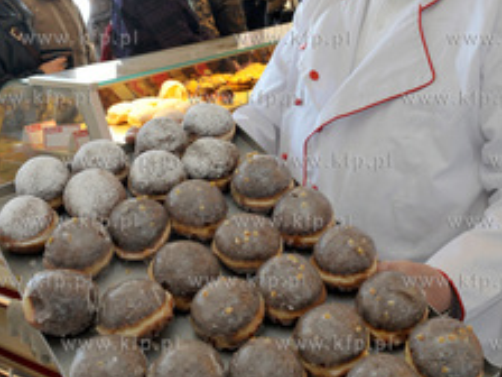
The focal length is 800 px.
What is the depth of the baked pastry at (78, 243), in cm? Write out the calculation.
Edge pixels: (43, 253), (114, 253)
Physical span ≈ 9.1 cm
Span in the image = 114 − 43 = 71 px
Depth = focal length × physical span / span in the image = 800 × 9.1 / 71 = 102.5 cm
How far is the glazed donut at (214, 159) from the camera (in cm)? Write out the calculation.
Edge pixels: (184, 151), (236, 166)
Physical span ≈ 7.8 cm
Span in the image = √((236 − 184)² + (166 − 151)²) = 54 px
Depth = focal length × physical span / span in the image = 800 × 7.8 / 54 = 115.6 cm
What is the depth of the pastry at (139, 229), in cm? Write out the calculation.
Edge pixels: (140, 197), (140, 261)
Physical span ≈ 8.4 cm
Span in the image = 261 − 197 = 64 px
Depth = focal length × physical span / span in the image = 800 × 8.4 / 64 = 105.0 cm
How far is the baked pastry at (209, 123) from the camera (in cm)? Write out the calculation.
Edge pixels: (183, 122), (234, 122)
Physical span ≈ 8.0 cm
Span in the image = 234 − 183 = 51 px
Depth = focal length × physical span / span in the image = 800 × 8.0 / 51 = 125.5 cm
